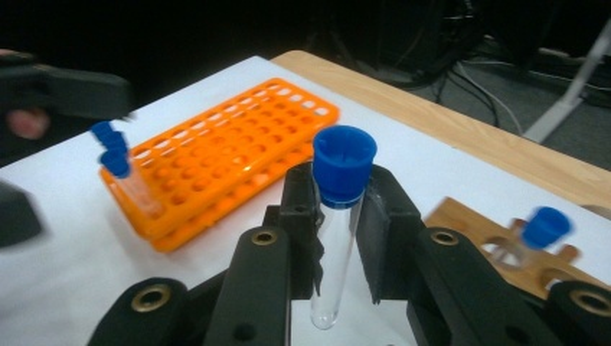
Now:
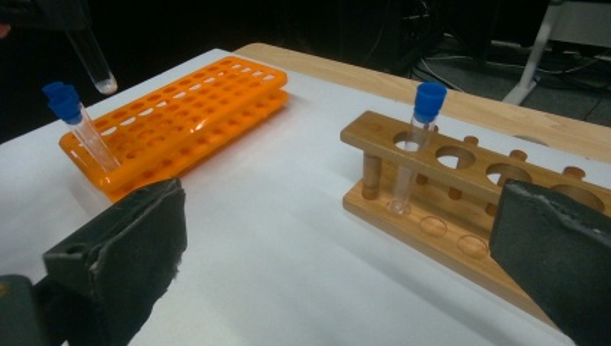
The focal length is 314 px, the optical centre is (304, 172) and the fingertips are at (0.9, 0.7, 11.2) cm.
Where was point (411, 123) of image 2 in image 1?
[510, 230]
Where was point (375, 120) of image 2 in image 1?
[457, 214]
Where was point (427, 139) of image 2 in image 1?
[526, 255]
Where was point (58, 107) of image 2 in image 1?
[110, 164]
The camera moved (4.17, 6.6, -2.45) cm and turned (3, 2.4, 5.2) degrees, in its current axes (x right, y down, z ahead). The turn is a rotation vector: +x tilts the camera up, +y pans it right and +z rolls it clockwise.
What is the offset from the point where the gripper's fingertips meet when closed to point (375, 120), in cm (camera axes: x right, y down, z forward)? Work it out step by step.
Same point in image 1: (457, 214)
Lens distortion: small
Without the rotation = (457, 214) rotated by (-3, -2.4, -5.2) degrees = (446, 217)
Disparity in y = 217 - 120 = 97 px
Pixels from centre = 217 - 172 = 45 px
Depth = (focal length · move down - pixels from centre · move ahead) / disparity = (314 · 6.6 - 45 · (-2.45)) / 97 = (2072.4 - (-110.25)) / 97 = 2182.65 / 97 = 22.5 cm
Right of the camera = (x - centre x) · depth / focal length = (375 - 304) · 22.5 / 314 = 5.1 cm
Down from the camera = (y - centre y) · depth / focal length = (120 - 172) · 22.5 / 314 = -3.7 cm
From the fingertips = (right, down, depth) - fingertips = (5.1, -3.7, 22.5) - (0.9, 0.7, 11.2) = (4.2, -4.4, 11.3) cm
Is that point where the fingertips would close? no
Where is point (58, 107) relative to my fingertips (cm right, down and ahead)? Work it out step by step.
Same point in image 1: (110, 164)
Lens distortion: small
Without the rotation = (110, 164) rotated by (-3, -2.4, -5.2) degrees = (92, 199)
Disparity in y = 199 - 107 = 92 px
Pixels from centre = 199 - 172 = 27 px
Depth = (focal length · move down - pixels from centre · move ahead) / disparity = (314 · 6.6 - 27 · (-2.45)) / 92 = (2072.4 - (-66.15)) / 92 = 2138.55 / 92 = 23.2 cm
Right of the camera ≈ -18.4 cm
Down from the camera ≈ -4.9 cm
From the fingertips = (right, down, depth) - fingertips = (-18.4, -4.9, 23.2) - (0.9, 0.7, 11.2) = (-19.3, -5.6, 12.0) cm
Is that point where the fingertips would close? no
